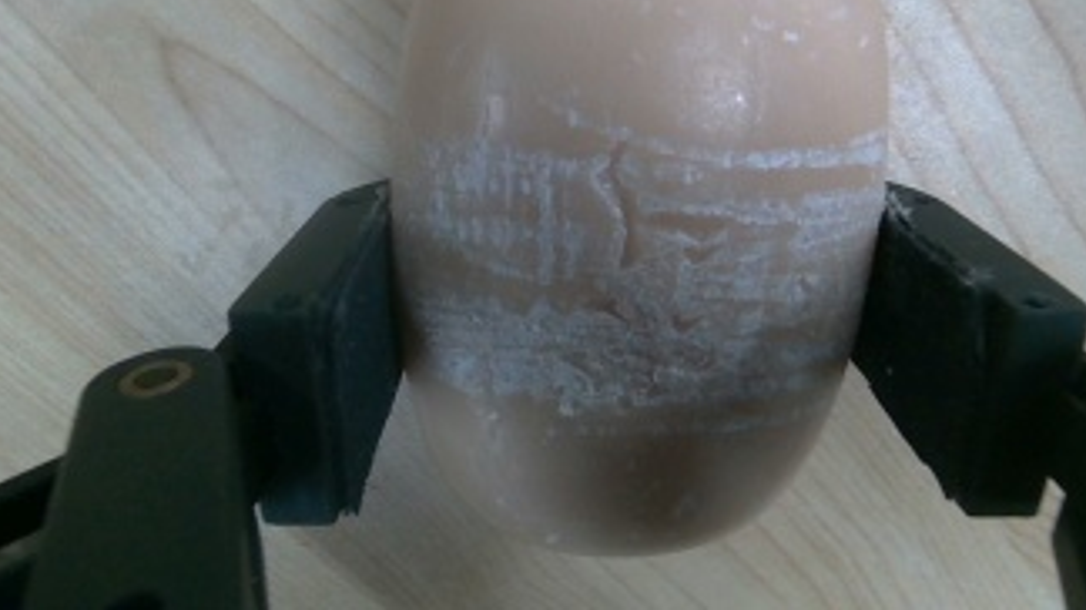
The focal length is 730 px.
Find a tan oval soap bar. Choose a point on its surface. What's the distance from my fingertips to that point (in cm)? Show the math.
Where the fingertips would meet: pixel (642, 263), depth ≈ 11.2 cm
Tan oval soap bar: pixel (641, 145), depth ≈ 6.5 cm
Forward = object depth - fingertip depth = 6.5 - 11.2 = -4.7 cm
Right of the fingertips ≈ -0.4 cm
Down from the fingertips ≈ -1.4 cm
Total distance = sqrt(forward^2 + right^2 + down^2) = sqrt((-4.7)^2 + (-0.4)^2 + (-1.4)^2) = 4.9 cm
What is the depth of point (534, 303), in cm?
7.1
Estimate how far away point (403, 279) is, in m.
0.080
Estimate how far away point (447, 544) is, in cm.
12.2
